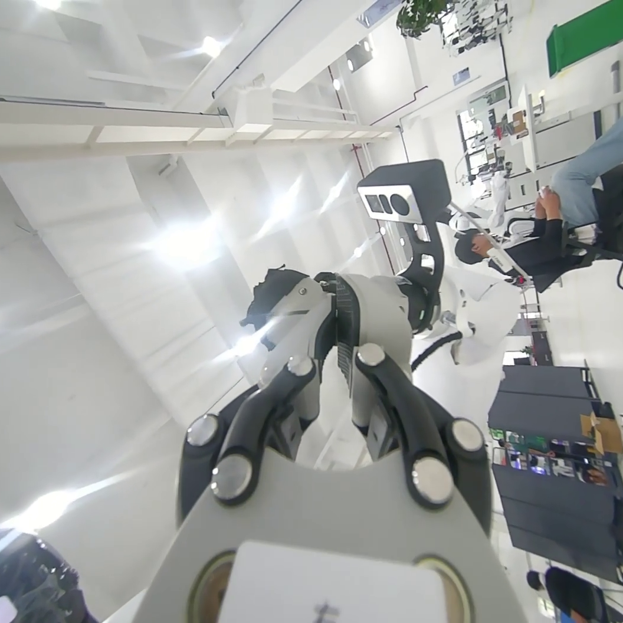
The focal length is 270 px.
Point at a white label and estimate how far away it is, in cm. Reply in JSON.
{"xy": [276, 583], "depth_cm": 4.6}
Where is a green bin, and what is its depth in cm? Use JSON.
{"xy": [599, 29], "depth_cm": 147.7}
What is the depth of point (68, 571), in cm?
41.3
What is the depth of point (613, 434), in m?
3.18
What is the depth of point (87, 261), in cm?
372.9
